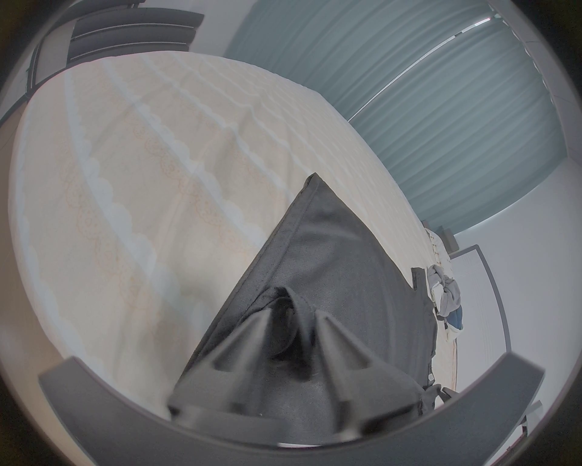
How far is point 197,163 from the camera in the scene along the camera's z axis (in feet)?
0.410

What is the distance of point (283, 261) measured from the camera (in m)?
0.138

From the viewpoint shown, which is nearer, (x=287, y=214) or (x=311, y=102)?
(x=287, y=214)

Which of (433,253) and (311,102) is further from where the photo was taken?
(433,253)

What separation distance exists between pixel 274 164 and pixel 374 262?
0.695ft

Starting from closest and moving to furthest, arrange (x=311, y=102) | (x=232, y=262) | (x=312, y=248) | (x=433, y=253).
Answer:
(x=232, y=262) → (x=312, y=248) → (x=311, y=102) → (x=433, y=253)

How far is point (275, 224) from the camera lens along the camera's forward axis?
0.508 ft

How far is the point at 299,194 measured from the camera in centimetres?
19.4

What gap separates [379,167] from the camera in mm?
790

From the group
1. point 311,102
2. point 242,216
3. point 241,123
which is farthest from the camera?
point 311,102

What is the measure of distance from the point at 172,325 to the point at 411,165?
1.806m

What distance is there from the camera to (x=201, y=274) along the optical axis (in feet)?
0.313

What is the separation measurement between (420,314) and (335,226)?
0.329m

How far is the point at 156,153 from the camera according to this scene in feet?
0.335

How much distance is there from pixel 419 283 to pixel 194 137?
57.9 cm

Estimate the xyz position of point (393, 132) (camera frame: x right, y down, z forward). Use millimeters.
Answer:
(924, -908, 1115)

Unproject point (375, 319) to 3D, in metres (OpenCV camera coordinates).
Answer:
(0.112, 0.114, 0.177)

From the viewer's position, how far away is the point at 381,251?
0.265 meters

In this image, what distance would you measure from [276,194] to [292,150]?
4.57 inches

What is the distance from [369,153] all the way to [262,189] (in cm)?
92.8

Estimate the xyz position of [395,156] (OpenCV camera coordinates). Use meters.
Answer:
(0.986, -0.728, 1.226)

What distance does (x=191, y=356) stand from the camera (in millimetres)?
69

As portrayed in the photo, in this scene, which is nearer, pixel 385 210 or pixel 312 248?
pixel 312 248
